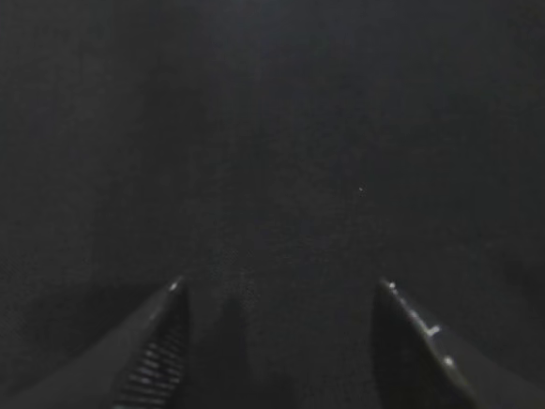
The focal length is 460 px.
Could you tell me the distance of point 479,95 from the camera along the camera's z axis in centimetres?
37.3

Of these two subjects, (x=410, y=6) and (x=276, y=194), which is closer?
(x=276, y=194)

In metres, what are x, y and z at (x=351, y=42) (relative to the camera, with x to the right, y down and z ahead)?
(0.069, -0.142, 0.402)

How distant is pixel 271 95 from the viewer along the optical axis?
14.54 inches

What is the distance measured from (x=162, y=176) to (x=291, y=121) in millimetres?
107

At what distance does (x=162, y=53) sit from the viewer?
392mm

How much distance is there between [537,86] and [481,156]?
0.095m

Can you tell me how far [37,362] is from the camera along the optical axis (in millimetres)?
266

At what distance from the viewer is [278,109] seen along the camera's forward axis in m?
0.362

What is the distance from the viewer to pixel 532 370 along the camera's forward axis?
0.269 metres

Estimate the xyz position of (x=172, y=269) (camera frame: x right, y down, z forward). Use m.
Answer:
(-0.064, 0.041, 0.293)

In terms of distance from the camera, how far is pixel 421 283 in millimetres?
293

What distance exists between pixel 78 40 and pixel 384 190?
29.0 centimetres

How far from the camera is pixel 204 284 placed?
0.948 feet

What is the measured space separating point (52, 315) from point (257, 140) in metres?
0.179

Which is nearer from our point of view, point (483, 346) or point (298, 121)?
point (483, 346)

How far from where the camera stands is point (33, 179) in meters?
0.326

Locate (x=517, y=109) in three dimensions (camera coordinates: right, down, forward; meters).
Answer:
(0.193, -0.075, 0.366)

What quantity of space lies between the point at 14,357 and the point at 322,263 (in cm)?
18.8

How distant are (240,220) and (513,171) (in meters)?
0.200
